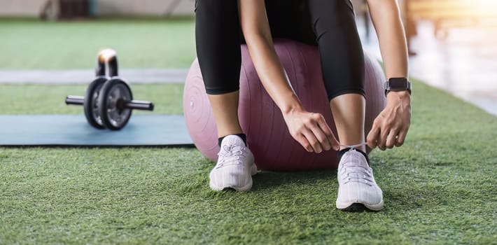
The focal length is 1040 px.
Give me a length estimate for the pink exercise ball @ x=269, y=115.
1. 55 centimeters
2. 32 centimeters
1. 55 centimeters
I'm curious how long the ab roller handle @ x=119, y=105 is.
1. 31 centimeters
2. 19 centimeters
1. 31 centimeters
Grasp planning: width of the white sneaker @ x=357, y=184?
1. 9 centimeters
2. 47 centimeters
3. 27 centimeters
4. 16 centimeters
1. 9 centimeters
